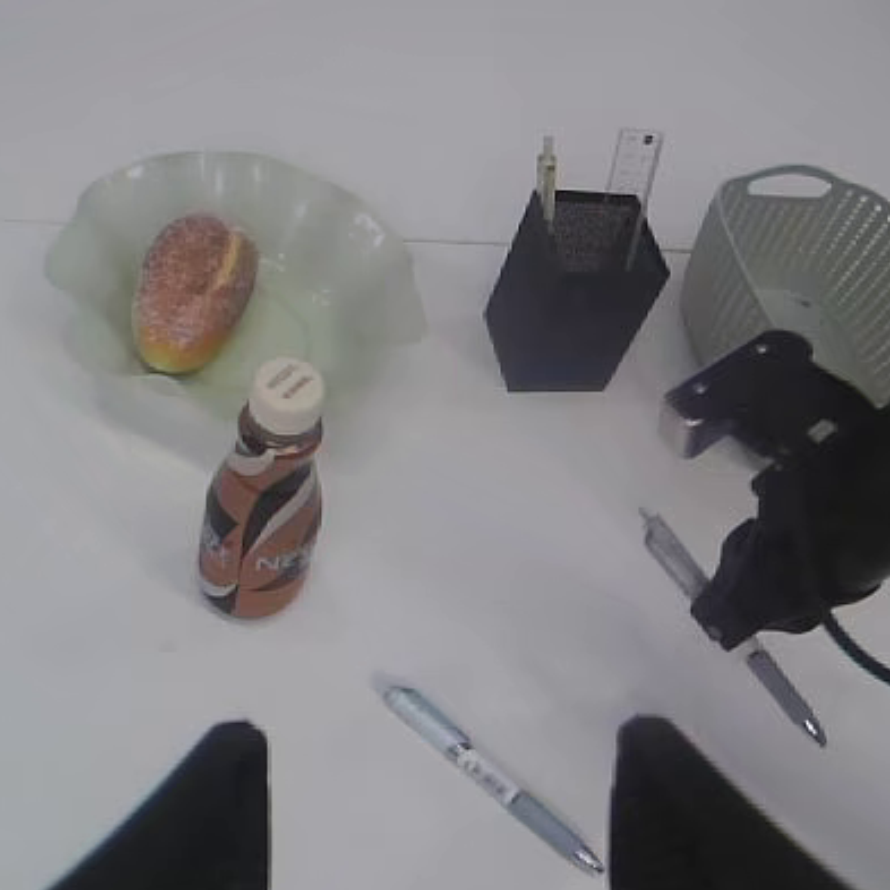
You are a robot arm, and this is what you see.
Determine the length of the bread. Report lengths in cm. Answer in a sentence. It's 9.5 cm long.
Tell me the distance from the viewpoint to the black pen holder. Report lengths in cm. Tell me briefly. Looks like 65.6 cm.
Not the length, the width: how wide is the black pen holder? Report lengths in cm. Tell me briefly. About 9.5 cm.
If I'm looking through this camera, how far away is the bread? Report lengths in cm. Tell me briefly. Close to 64.2 cm.
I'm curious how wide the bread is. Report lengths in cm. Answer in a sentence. I'd estimate 6.0 cm.
